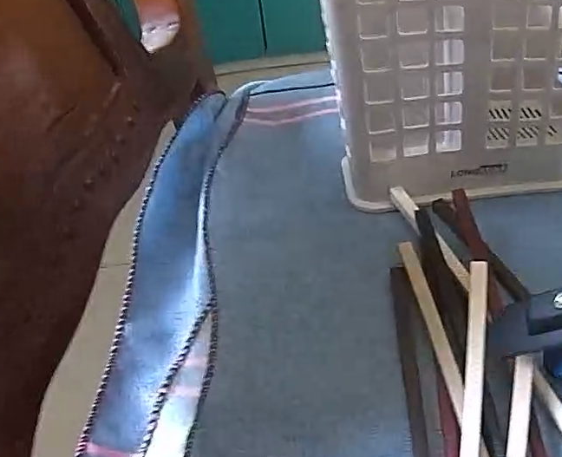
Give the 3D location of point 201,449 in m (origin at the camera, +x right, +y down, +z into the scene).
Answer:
(-0.032, 0.081, 0.187)

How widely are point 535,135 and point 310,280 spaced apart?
0.144m

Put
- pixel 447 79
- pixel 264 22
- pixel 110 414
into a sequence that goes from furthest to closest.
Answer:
pixel 264 22 → pixel 447 79 → pixel 110 414

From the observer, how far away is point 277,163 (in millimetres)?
329

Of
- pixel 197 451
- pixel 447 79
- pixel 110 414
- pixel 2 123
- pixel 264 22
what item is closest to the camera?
pixel 2 123

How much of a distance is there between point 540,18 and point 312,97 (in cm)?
19.1

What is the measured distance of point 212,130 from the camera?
0.357 m

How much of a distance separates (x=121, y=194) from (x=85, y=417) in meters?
0.096

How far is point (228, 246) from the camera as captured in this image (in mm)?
274

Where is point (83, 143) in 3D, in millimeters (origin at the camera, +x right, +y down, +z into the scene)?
(-82, -38, 211)

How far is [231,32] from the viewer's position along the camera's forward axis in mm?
1522

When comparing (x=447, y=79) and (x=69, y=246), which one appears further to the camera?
(x=447, y=79)

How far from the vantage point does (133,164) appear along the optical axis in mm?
245

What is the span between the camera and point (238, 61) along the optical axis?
1.585 metres

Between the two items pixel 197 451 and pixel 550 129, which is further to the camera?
pixel 550 129

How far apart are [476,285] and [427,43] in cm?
11.5

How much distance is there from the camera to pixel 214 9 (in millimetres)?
1475

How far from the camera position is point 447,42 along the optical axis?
9.16 inches

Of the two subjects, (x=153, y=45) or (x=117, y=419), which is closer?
(x=117, y=419)

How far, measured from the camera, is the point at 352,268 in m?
0.255

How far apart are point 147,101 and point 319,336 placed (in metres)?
0.149

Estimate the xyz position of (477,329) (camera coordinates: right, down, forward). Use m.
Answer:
(0.076, 0.038, 0.195)

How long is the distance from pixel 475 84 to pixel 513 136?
0.130 feet
